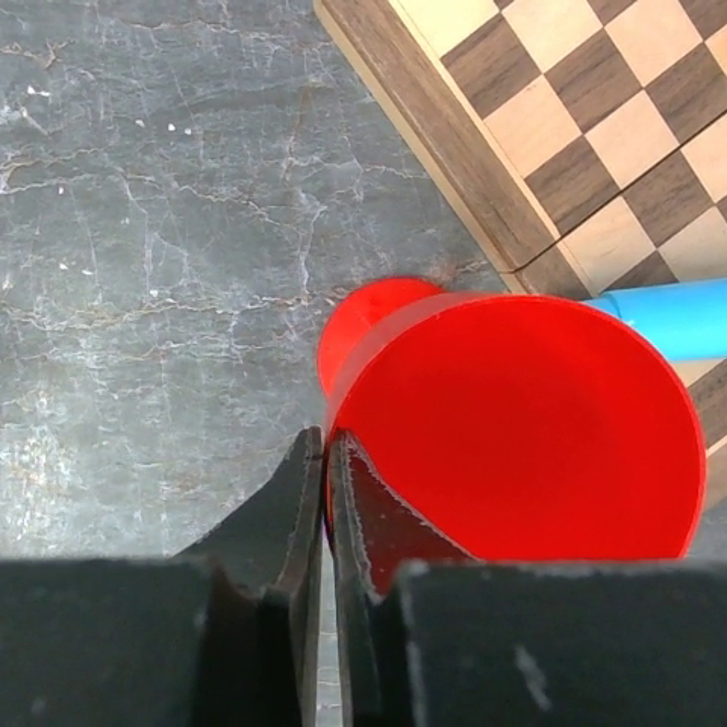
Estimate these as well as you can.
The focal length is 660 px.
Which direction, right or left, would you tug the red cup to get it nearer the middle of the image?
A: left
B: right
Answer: A
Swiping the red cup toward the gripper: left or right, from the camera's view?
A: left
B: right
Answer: A
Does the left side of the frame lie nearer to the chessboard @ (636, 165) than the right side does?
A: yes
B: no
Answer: B
